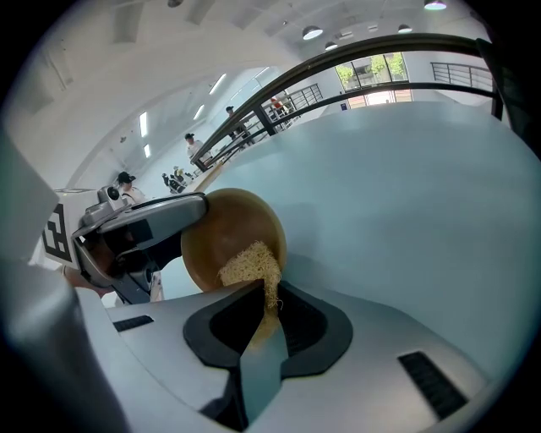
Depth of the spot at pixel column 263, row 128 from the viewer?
0.840 m
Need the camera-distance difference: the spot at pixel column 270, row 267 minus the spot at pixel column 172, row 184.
-3.301 m
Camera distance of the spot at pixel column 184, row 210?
0.105 m
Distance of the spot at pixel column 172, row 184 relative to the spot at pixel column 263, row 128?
4.027 m
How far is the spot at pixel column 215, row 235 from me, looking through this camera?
0.141 m
